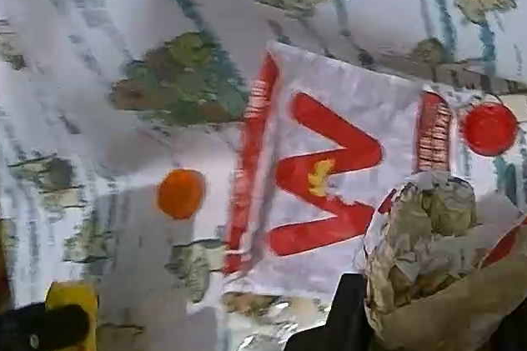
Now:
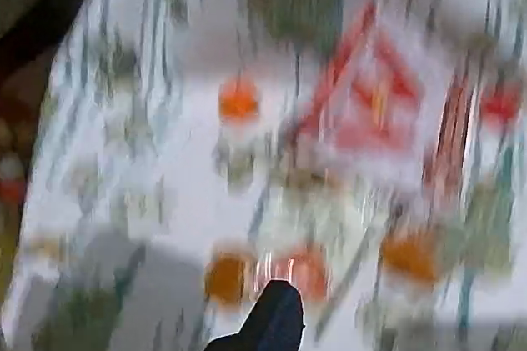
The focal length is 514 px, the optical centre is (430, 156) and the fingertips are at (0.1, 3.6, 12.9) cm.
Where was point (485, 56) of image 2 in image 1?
[451, 70]
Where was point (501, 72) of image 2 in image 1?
[480, 80]
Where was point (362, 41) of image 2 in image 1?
[273, 106]
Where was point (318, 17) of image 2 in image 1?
[215, 90]
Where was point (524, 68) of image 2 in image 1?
[505, 74]
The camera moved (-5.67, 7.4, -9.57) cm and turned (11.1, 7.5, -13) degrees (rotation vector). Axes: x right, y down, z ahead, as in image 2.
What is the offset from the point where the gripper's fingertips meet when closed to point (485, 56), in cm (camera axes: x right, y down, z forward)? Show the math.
Match in image 1: (451, 70)
Lens distortion: small
With the camera's turn undone = (451, 70) rotated by (-11.1, -7.5, 13) degrees = (392, 169)
Parallax in y = 169 - 56 = 113 px
Pixels from centre = 169 - 156 = 13 px
Depth = (focal length * move down - pixels from centre * move ahead) / parallax = (514 * 7.4 - 13 * (-9.57)) / 113 = (3803.6 - (-124.41)) / 113 = 3928.01 / 113 = 34.8 cm
Right of the camera: about 3.8 cm
Down from the camera: about -6.9 cm
From the fingertips = (right, down, depth) - fingertips = (3.8, -6.9, 34.8) - (0.1, 3.6, 12.9) = (3.7, -10.5, 21.9) cm
Between the fingers? no
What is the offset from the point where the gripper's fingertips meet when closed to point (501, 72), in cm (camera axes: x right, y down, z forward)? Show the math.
Match in image 1: (480, 80)
Lens distortion: small
With the camera's turn undone = (480, 80) rotated by (-11.1, -7.5, 13) degrees = (417, 185)
Parallax in y = 185 - 72 = 113 px
Pixels from centre = 185 - 156 = 29 px
Depth = (focal length * move down - pixels from centre * move ahead) / parallax = (514 * 7.4 - 29 * (-9.57)) / 113 = (3803.6 - (-277.53)) / 113 = 4081.13 / 113 = 36.1 cm
Right of the camera: about 5.1 cm
Down from the camera: about -6.0 cm
From the fingertips = (right, down, depth) - fingertips = (5.1, -6.0, 36.1) - (0.1, 3.6, 12.9) = (5.0, -9.6, 23.2) cm
Between the fingers? no
